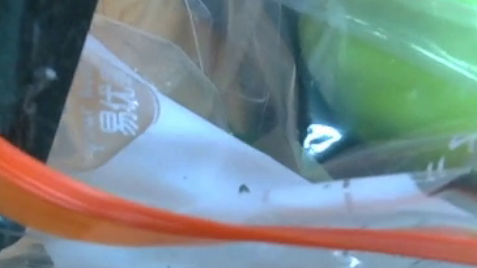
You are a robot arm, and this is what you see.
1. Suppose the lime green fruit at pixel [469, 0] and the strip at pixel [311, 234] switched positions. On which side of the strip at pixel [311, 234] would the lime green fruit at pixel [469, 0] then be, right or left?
left
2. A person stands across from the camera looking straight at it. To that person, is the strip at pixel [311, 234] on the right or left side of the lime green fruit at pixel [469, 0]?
right
